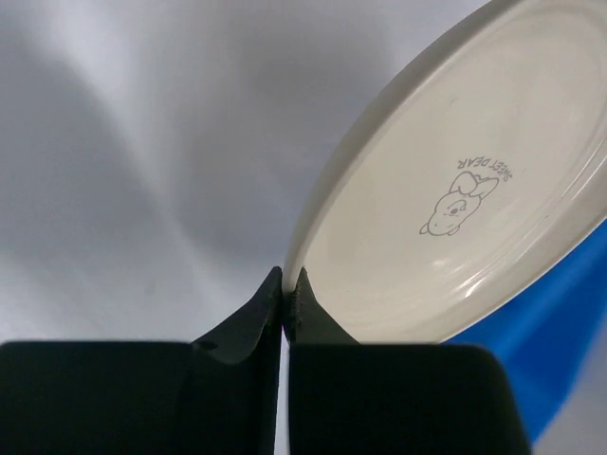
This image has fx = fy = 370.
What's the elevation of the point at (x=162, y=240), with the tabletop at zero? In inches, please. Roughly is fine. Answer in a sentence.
Relative to the tabletop, the height of the point at (x=162, y=240) is 0 inches.
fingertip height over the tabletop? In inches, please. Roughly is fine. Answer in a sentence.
The tool tip's height over the tabletop is 4 inches.
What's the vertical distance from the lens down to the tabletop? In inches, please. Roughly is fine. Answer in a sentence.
The camera is 8 inches above the tabletop.
